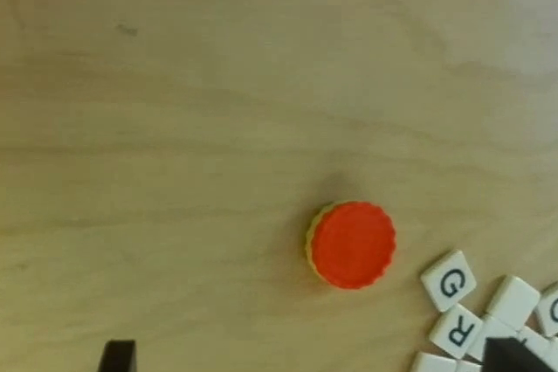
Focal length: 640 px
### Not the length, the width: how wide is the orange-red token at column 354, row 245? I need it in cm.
3.4 cm.

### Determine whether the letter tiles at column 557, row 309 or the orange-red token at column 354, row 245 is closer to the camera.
The orange-red token.

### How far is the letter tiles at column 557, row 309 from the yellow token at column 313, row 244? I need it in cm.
12.6 cm.

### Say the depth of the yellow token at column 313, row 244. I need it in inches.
9.0 in.

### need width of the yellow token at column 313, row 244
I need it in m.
0.034 m.

